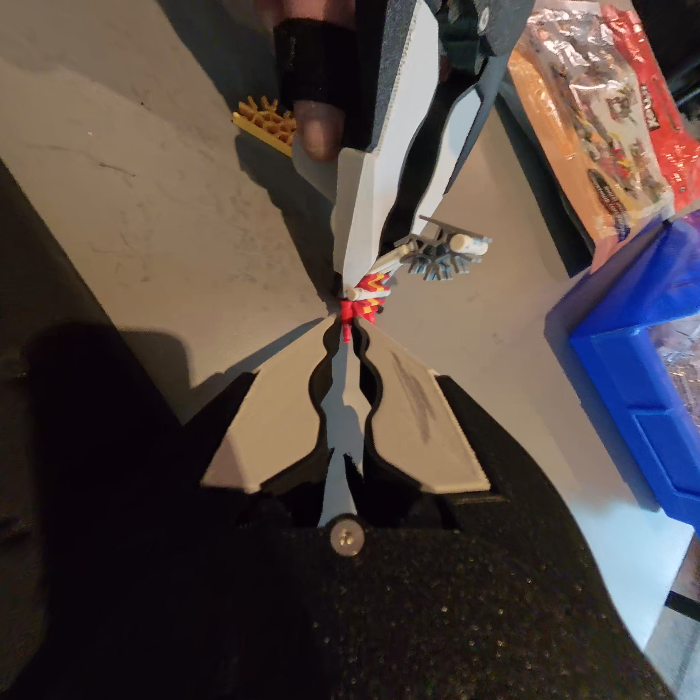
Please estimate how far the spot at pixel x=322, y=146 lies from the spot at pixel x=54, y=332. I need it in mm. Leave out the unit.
119
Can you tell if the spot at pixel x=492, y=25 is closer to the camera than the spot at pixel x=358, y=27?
no
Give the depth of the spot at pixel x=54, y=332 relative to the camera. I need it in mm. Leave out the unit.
102
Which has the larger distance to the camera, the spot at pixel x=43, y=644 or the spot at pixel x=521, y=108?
spot at pixel x=521, y=108
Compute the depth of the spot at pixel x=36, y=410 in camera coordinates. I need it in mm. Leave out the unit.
97
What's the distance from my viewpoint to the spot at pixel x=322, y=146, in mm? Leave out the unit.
115
